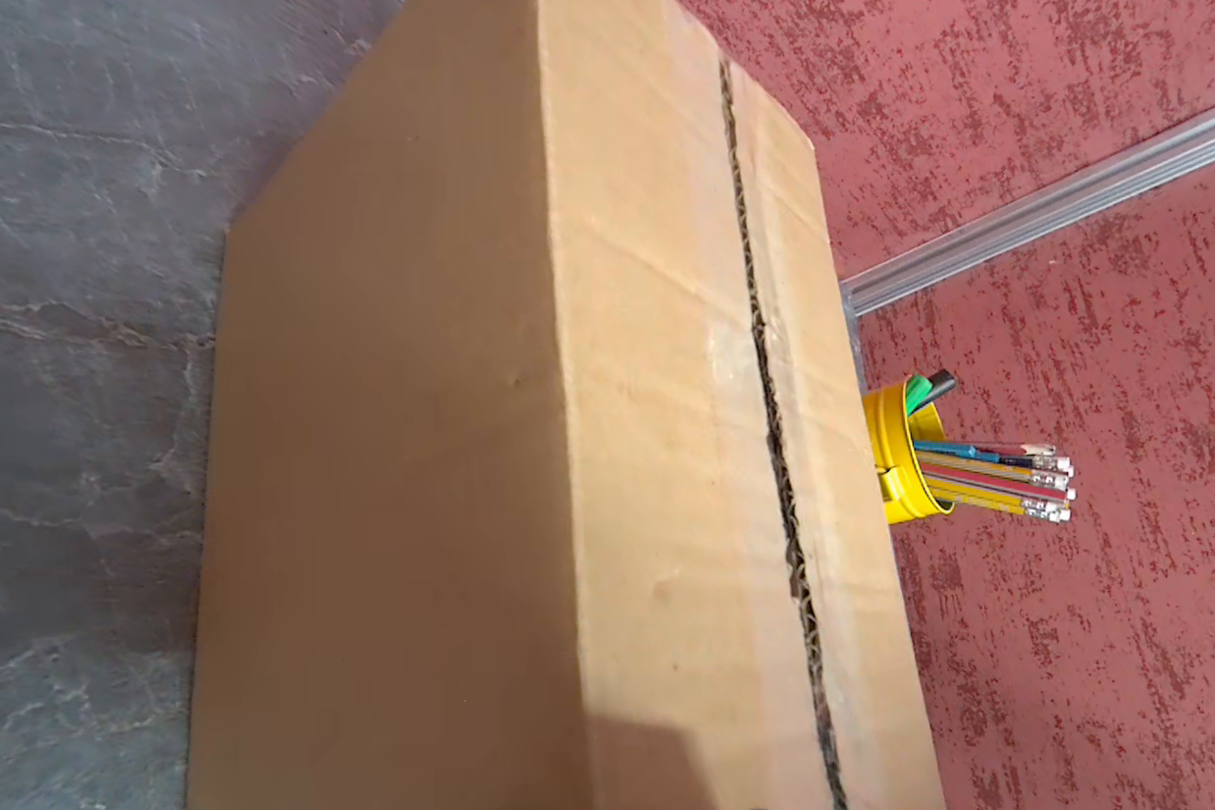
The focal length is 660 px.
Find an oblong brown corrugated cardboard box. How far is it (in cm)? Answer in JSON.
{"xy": [501, 631], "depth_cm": 10.5}
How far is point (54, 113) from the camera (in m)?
0.203
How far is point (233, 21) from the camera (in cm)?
25.8
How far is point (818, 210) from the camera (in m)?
0.209
